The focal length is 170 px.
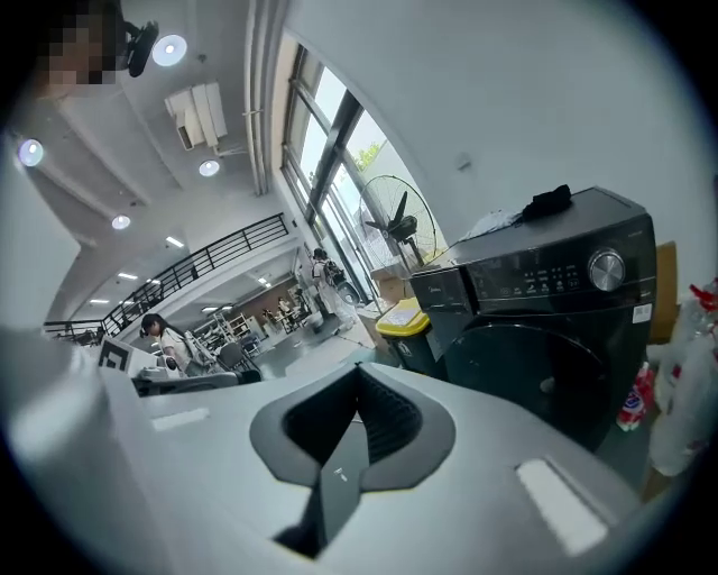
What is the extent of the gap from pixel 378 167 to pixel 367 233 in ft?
3.203

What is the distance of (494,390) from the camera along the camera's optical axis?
15.61 inches

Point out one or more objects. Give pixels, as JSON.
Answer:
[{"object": "door", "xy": [539, 381]}, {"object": "silver knob", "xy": [607, 270]}]

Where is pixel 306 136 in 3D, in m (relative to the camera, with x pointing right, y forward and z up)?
(-0.981, 2.532, 2.731)

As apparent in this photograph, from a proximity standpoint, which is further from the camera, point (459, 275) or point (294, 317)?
point (294, 317)

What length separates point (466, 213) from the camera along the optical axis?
0.965 meters

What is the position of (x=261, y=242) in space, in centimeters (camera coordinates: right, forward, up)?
(-291.7, 461.9, 119.4)

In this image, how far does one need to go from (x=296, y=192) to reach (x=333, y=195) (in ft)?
6.548

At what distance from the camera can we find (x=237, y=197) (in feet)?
14.186

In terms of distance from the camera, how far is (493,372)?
382 millimetres

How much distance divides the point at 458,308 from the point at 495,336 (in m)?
0.119

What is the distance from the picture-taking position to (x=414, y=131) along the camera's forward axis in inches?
36.33

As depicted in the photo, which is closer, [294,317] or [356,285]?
[356,285]

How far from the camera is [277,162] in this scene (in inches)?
148.73

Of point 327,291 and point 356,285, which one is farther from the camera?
point 356,285

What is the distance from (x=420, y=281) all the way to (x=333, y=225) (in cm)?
316.7

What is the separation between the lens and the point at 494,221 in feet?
1.719

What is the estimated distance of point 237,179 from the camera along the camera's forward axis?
4.264m
